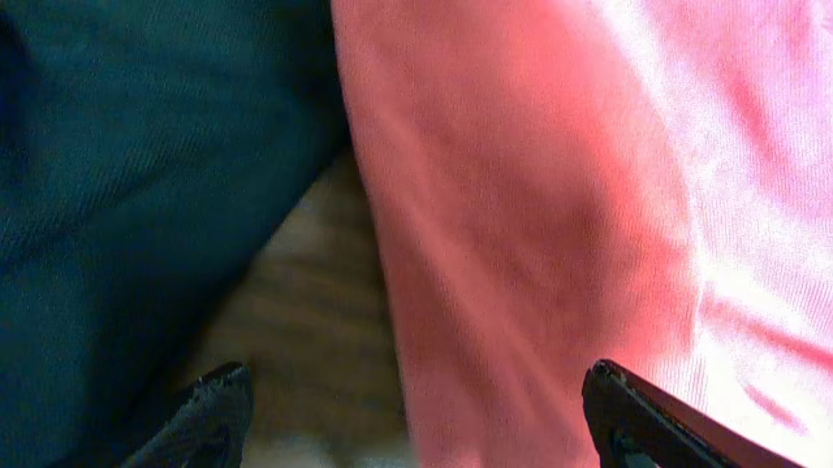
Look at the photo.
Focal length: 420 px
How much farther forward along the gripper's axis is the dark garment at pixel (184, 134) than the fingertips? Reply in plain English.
I'd say 1.0 inches.
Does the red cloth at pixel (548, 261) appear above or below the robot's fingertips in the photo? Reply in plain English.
In the photo, the red cloth at pixel (548, 261) is above the robot's fingertips.
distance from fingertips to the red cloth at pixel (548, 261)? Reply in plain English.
1.9 inches from the fingertips.
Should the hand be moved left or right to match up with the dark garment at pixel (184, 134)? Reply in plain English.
Should be left.
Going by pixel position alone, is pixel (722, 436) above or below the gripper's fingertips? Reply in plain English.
Pixel (722, 436) appears below the gripper's fingertips in the 2D image.
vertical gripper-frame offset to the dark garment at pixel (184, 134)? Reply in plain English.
That's 2.0 inches up, gripper frame.
